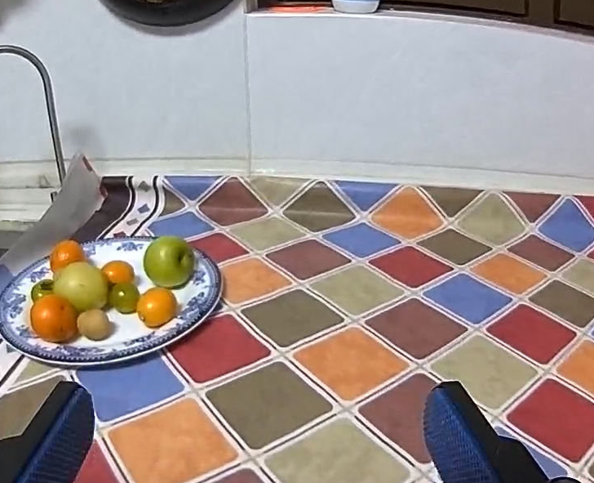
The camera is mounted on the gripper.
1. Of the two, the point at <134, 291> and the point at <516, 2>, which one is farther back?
The point at <516, 2>
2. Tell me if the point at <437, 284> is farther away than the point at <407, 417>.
Yes
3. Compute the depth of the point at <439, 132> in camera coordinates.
60.8 cm
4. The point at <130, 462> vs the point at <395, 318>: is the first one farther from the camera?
No
